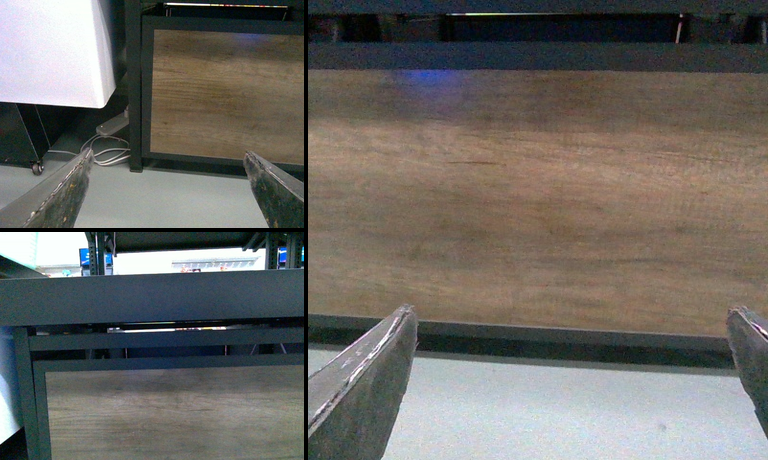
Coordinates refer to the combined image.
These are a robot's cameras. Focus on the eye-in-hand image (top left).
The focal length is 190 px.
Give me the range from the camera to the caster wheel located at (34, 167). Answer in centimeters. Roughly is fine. 73 centimeters
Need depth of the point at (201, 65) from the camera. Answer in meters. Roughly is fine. 0.48 meters
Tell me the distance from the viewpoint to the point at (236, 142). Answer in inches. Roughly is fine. 24 inches
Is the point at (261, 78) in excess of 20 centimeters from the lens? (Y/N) Y
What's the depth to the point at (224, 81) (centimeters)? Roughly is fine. 49 centimeters
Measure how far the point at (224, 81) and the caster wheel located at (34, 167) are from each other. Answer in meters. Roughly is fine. 0.75 meters
